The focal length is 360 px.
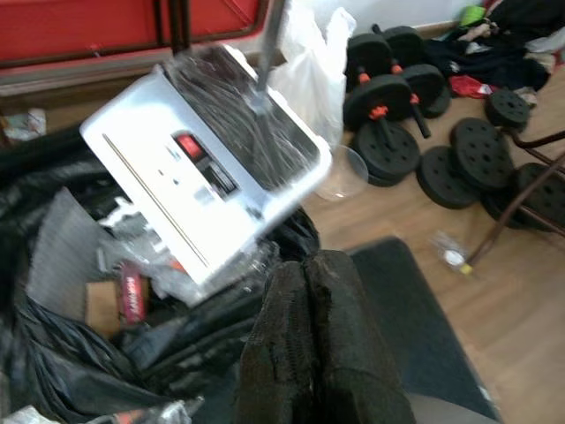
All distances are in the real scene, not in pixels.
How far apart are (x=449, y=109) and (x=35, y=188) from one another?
4.083 ft

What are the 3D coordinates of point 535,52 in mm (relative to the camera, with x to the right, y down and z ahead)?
(925, -575, 1322)

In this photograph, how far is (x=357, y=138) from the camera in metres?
1.016

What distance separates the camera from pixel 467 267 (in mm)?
955

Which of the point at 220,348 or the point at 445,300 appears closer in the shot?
the point at 220,348

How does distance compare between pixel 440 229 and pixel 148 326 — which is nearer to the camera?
pixel 148 326

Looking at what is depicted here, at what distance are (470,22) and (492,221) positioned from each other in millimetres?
780

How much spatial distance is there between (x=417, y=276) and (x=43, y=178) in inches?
33.27

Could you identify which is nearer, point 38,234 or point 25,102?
point 38,234

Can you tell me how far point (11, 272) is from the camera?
49.2 cm

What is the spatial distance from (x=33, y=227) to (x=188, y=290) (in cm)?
26.2

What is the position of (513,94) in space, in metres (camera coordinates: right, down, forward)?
(0.827, -0.414, 1.293)

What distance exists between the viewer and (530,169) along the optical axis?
1061mm

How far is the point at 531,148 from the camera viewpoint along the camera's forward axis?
1.077 meters

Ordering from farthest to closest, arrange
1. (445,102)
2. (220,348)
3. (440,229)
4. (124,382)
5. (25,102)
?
(445,102) → (440,229) → (25,102) → (220,348) → (124,382)

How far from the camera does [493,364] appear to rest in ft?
2.932

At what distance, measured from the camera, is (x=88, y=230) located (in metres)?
0.584

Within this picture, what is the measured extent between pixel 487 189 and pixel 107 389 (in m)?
1.061

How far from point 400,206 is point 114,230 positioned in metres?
0.748

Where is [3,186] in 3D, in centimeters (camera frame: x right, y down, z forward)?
(-42.0, -3.2, 53.4)

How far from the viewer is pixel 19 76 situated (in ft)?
2.402

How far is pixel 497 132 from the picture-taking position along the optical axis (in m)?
1.180

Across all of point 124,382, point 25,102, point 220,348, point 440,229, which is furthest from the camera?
point 440,229
